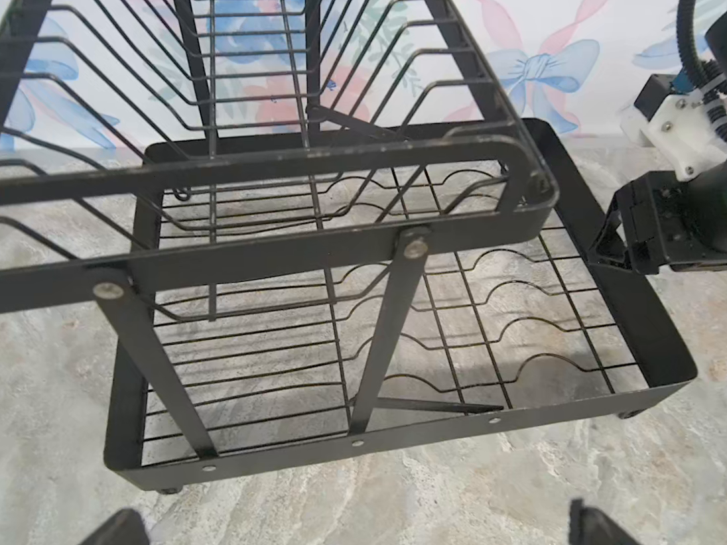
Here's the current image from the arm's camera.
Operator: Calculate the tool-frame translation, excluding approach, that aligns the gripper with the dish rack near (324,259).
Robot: 0.013 m to the left, then 0.023 m up
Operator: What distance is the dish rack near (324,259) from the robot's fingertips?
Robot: 0.081 m
